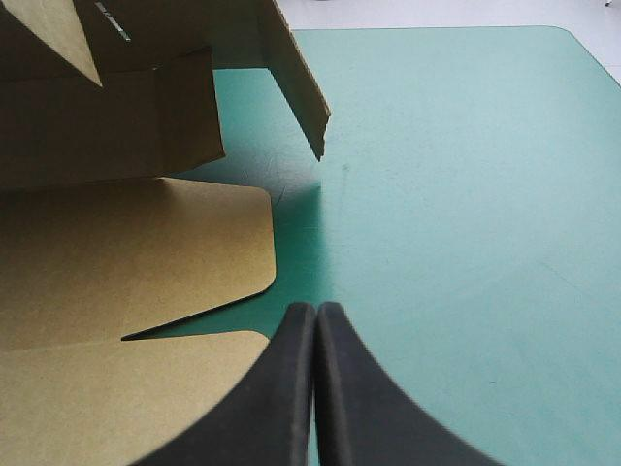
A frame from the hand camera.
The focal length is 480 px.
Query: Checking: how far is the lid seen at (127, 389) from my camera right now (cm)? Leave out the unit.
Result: 27.9
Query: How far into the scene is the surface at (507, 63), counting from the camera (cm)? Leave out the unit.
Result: 60.1
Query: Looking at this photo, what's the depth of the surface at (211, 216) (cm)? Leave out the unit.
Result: 39.4
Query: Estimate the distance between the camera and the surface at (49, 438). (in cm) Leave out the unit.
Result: 25.8
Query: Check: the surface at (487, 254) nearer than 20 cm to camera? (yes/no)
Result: No.
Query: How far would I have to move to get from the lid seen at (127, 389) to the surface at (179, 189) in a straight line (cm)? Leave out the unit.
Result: 18.8
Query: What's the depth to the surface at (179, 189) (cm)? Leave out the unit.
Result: 42.2
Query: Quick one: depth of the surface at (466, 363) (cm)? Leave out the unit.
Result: 28.8
